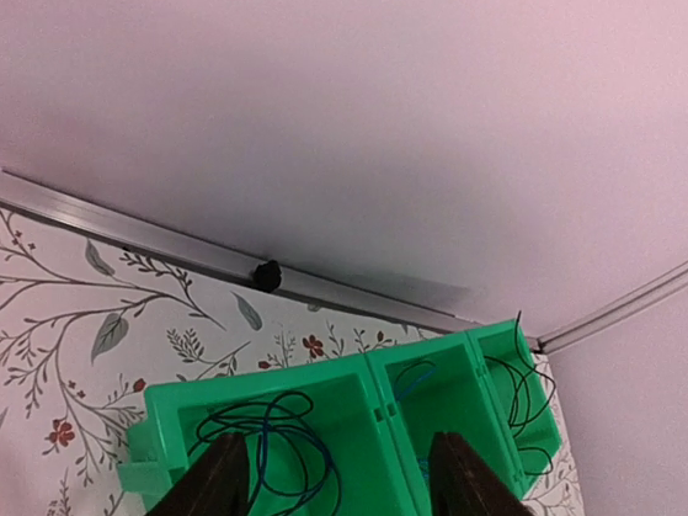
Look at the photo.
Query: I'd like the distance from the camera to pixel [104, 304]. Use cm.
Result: I'd say 21.1 cm.
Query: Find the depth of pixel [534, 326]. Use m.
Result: Its depth is about 0.621 m.
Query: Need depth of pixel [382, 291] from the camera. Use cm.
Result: Pixel [382, 291] sits about 41.9 cm away.
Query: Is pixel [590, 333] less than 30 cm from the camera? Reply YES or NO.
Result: NO
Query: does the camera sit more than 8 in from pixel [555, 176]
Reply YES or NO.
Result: YES
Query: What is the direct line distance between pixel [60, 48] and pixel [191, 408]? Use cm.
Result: Somewhere around 17.7 cm.
